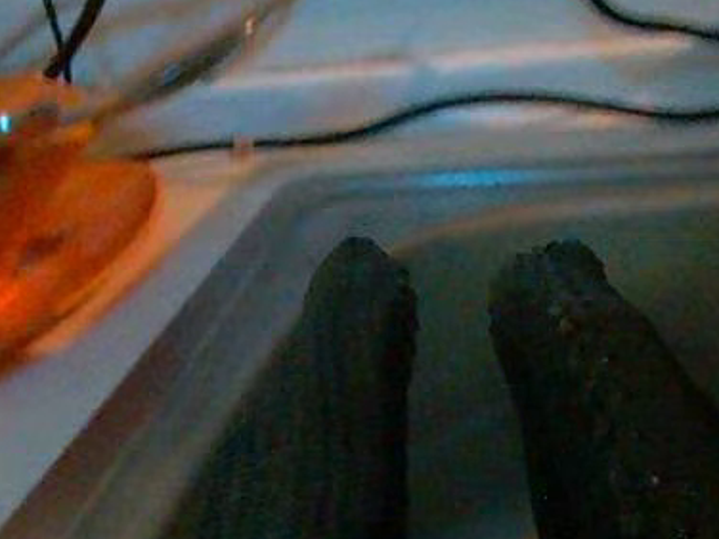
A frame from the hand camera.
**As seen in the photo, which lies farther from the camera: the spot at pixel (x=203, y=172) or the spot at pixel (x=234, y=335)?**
the spot at pixel (x=203, y=172)

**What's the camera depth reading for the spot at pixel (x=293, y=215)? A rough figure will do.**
0.32 m

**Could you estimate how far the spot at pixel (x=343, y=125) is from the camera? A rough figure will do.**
0.39 m

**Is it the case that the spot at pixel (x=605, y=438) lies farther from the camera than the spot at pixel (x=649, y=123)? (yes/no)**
no

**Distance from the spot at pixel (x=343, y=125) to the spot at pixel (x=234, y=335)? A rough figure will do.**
0.18 m

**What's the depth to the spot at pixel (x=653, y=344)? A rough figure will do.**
0.07 m

